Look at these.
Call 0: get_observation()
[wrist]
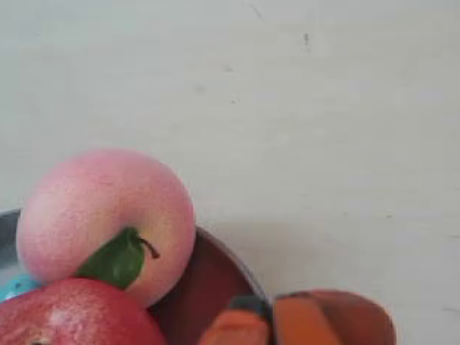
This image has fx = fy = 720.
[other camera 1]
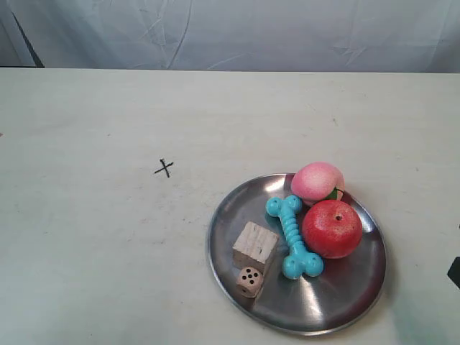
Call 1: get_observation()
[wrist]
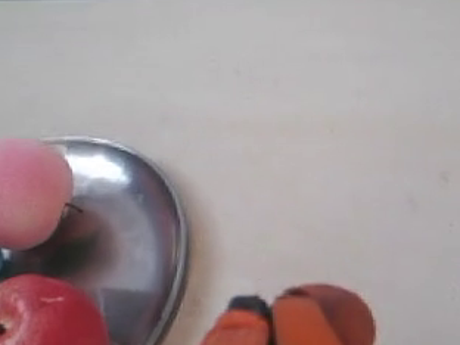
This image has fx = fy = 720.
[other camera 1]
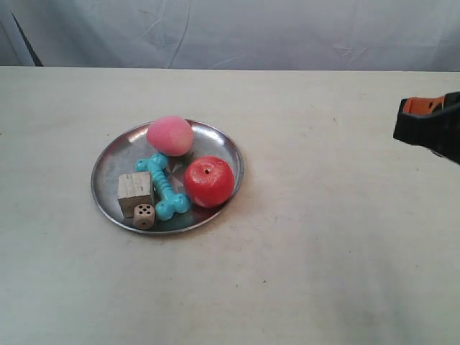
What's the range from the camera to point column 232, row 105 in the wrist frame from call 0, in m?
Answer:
That's 0.467 metres.
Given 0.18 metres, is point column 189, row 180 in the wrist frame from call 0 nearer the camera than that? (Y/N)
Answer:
N
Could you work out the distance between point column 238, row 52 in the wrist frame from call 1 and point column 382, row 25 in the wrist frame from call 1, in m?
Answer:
Straight line: 0.127 metres.
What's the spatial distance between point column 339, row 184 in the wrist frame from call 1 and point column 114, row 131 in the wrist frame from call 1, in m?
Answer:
Roughly 0.208 metres.
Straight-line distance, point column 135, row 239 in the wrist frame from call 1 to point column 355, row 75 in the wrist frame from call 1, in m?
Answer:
Around 0.215 metres.
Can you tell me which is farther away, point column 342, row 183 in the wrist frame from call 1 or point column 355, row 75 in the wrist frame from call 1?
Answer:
Farther: point column 355, row 75 in the wrist frame from call 1
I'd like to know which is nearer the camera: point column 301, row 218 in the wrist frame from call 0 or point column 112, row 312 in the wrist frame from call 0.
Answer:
Point column 112, row 312 in the wrist frame from call 0.
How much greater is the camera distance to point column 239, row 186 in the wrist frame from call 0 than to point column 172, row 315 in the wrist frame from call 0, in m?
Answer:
0.078 metres, approximately.
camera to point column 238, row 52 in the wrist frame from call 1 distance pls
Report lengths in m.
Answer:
Close to 0.637 metres.
